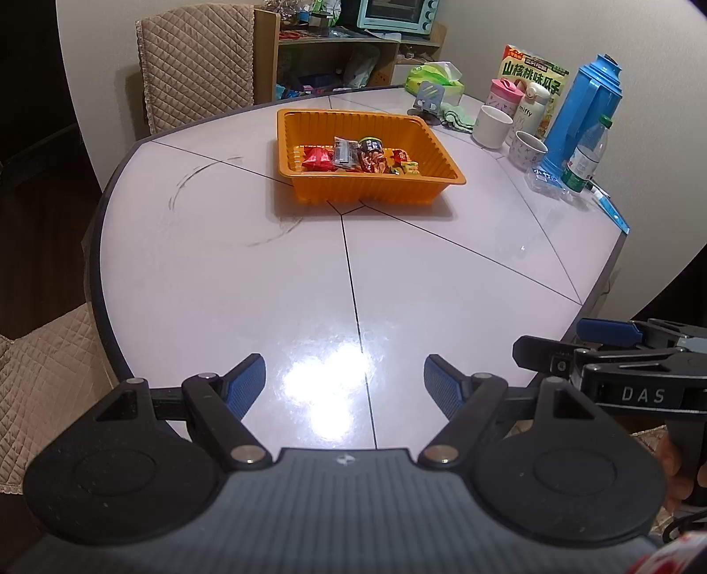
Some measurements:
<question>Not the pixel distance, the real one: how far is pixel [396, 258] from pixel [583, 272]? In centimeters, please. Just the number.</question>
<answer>37.6</answer>
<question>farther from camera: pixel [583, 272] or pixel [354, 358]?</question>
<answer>pixel [583, 272]</answer>
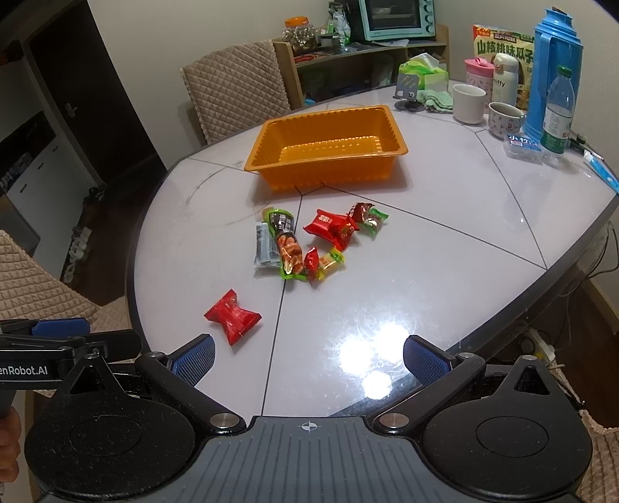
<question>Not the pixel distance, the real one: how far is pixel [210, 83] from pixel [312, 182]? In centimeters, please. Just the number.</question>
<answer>97.6</answer>
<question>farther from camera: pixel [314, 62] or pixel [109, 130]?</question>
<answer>pixel [109, 130]</answer>
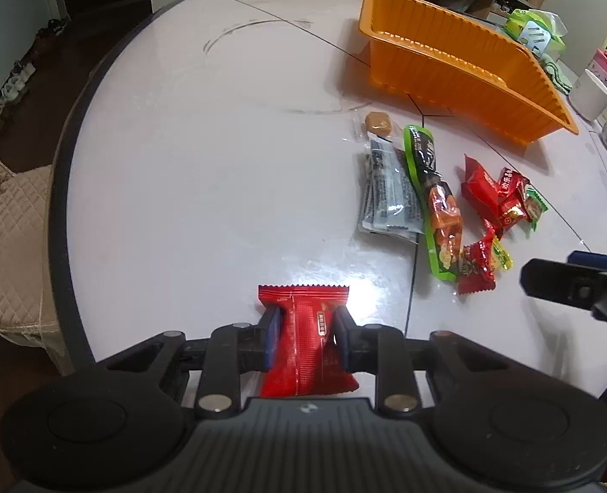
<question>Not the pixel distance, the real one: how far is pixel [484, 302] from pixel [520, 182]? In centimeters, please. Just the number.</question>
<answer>13.4</answer>
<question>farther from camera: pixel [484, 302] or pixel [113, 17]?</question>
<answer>pixel [113, 17]</answer>
